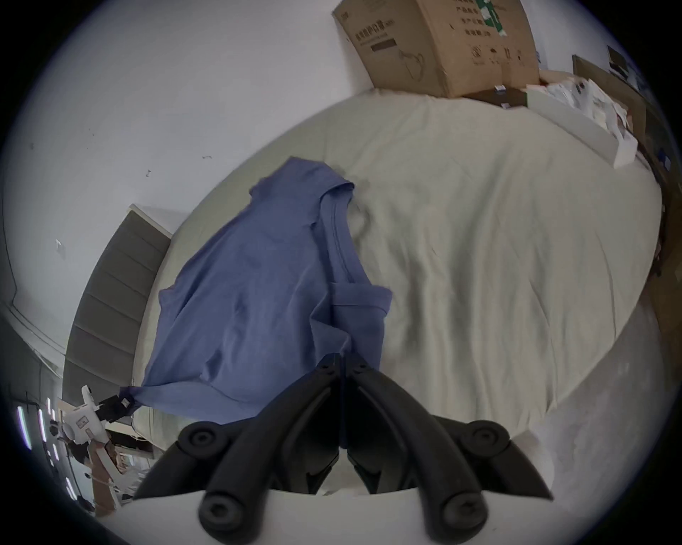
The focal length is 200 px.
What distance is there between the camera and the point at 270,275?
24.3 cm

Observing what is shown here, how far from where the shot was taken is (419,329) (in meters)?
0.160

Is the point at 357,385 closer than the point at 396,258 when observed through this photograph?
Yes

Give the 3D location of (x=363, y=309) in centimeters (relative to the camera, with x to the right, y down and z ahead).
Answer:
(1.9, 3.1, 17.1)

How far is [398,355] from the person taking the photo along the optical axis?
0.158 m

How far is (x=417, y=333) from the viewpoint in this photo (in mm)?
159

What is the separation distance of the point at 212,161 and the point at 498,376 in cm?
127.3

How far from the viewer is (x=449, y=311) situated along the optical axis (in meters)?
0.155

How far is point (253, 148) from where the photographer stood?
0.852 m

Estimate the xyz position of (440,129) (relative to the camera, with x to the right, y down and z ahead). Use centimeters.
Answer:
(19.3, -27.8, 29.6)

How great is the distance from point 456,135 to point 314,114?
2.727 ft

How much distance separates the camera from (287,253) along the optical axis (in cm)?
24.7

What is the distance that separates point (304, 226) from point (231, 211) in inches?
15.66

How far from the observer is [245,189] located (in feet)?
1.841

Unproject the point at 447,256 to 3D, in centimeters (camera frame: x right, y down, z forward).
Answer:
(10.5, -1.6, 18.0)

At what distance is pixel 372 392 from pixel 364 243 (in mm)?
185

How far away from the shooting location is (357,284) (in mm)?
184

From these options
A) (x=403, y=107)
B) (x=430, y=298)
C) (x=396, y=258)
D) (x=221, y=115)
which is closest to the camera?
(x=430, y=298)

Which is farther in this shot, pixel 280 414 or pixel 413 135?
pixel 413 135

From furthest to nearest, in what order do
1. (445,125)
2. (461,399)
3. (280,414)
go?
(445,125) > (461,399) > (280,414)

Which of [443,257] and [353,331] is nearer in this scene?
[353,331]

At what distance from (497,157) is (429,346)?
29.0 cm

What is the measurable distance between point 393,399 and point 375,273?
0.154 metres
